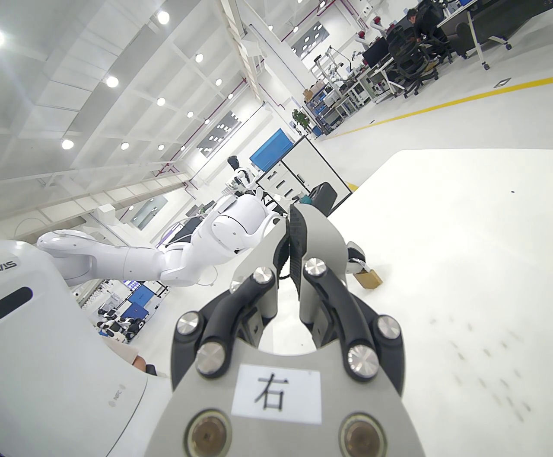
The distance from the camera to the surface at (201, 176) is 6.05 meters.
The distance from the camera to the surface at (401, 308) is 0.29 meters.
The distance from the camera to the surface at (294, 192) is 2.14 meters.
The distance from the camera to the surface at (93, 210) is 4.36 meters.
The distance from the camera to the surface at (461, 197) is 0.34 meters.
The distance from the camera to the surface at (63, 116) is 3.06 meters.
Between the surface at (201, 176) and the surface at (93, 210), the distance is 2.73 meters.
